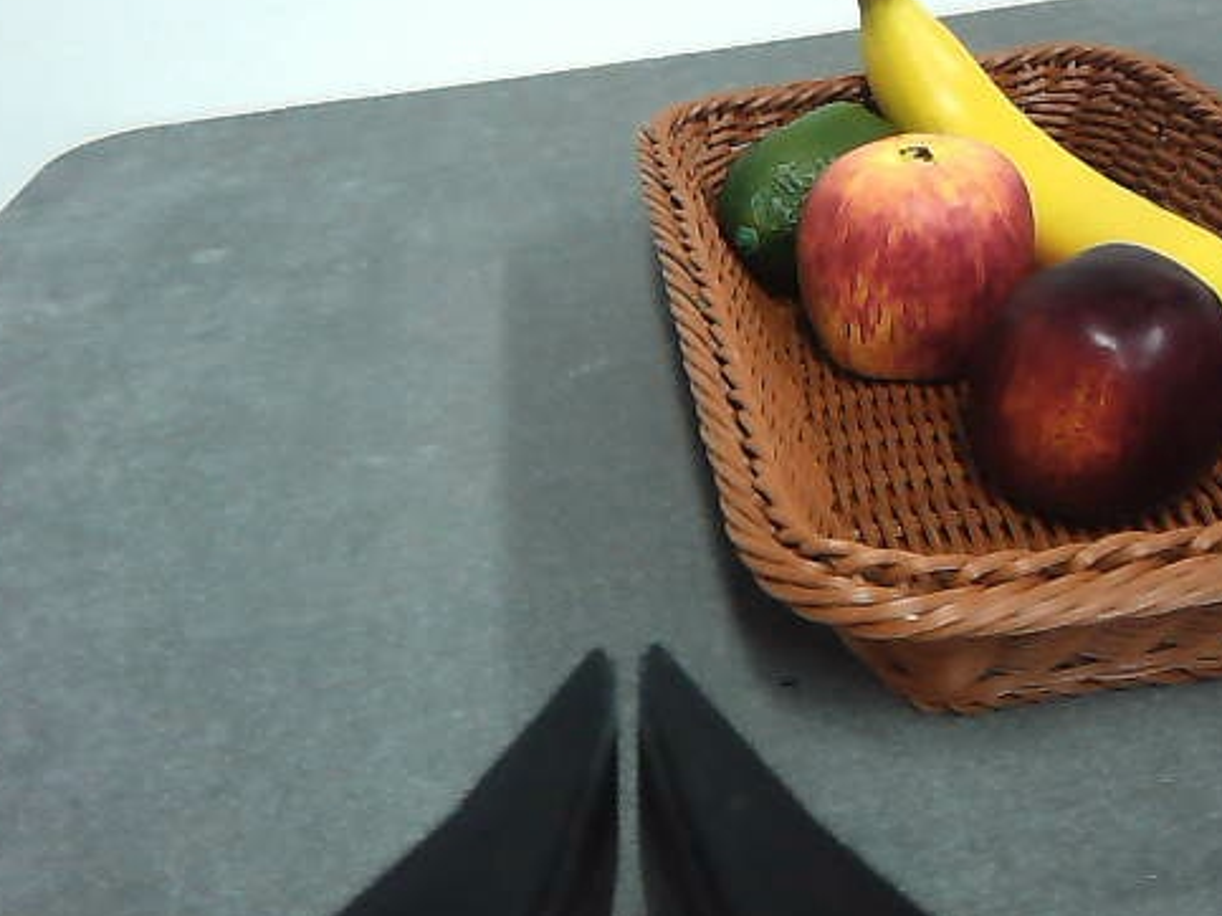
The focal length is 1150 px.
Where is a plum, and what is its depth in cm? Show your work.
Location: (1101, 380)
Edges: (1030, 510), (1183, 269)
Apparent size = sqrt((1183 - 1030)^2 + (510 - 269)^2) = 285 px
Real size: about 6.8 cm
Depth = focal length * real size / apparent size = 1150 * 6.8 / 285 = 27.4 cm
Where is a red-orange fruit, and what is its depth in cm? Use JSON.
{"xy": [914, 256], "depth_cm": 32.0}
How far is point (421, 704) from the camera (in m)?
0.281
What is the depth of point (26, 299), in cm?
50.8
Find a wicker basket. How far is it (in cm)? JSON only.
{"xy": [993, 606], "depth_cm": 20.5}
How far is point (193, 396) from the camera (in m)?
0.419
